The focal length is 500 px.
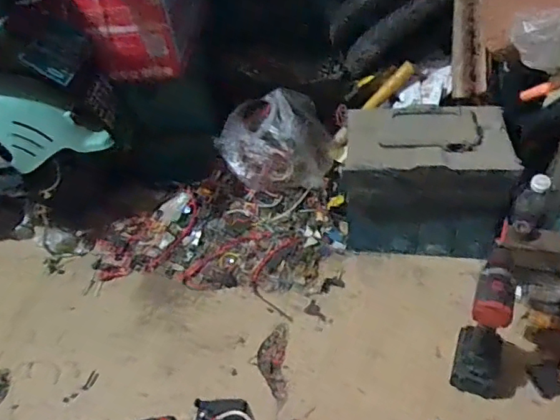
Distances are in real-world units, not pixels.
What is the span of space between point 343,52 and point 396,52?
13.1cm

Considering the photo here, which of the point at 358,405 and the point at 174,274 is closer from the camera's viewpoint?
the point at 358,405

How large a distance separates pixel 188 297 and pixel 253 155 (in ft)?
1.210

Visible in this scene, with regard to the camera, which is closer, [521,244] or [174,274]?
[521,244]

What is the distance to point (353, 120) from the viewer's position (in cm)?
102.0

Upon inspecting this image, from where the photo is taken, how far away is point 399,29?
3.890ft

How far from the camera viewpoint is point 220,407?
2.463 ft

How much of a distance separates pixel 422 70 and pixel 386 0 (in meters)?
0.185

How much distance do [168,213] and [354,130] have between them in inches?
20.71

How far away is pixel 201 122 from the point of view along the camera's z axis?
132.5 centimetres

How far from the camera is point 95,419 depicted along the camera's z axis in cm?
92.8

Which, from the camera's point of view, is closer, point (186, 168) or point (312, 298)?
point (312, 298)

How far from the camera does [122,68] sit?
43.06 inches

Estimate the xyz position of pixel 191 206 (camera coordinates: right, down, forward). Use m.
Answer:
(-0.219, -0.010, 1.243)

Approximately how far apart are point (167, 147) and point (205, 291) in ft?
1.282

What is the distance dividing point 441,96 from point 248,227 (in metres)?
0.543

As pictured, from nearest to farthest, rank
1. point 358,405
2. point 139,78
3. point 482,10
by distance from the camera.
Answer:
point 358,405
point 482,10
point 139,78

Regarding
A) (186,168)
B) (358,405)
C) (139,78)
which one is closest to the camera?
(358,405)

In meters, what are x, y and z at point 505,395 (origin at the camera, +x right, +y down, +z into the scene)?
(0.391, 0.321, 0.863)

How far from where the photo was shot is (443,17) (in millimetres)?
1155

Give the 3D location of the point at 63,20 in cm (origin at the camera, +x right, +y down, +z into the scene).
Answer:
(-46.2, -40.4, 106.0)

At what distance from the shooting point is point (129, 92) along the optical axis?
3.678ft

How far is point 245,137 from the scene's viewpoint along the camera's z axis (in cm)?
118.8
